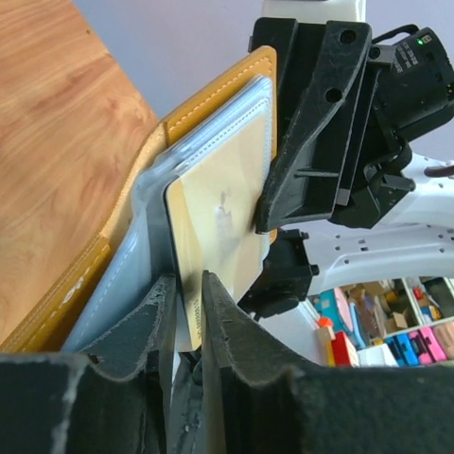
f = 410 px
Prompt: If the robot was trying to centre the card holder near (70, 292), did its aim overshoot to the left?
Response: no

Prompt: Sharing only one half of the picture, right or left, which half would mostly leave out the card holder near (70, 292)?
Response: right

